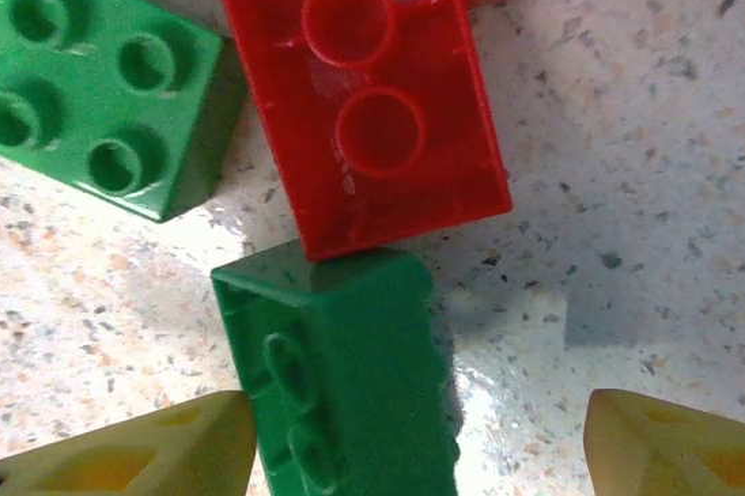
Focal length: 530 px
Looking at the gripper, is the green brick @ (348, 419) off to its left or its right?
left
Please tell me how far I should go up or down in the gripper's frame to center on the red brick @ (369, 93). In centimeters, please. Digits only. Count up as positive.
5.5
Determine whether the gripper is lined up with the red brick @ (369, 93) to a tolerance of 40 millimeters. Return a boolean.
False
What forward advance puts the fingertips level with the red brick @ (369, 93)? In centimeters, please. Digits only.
0.7
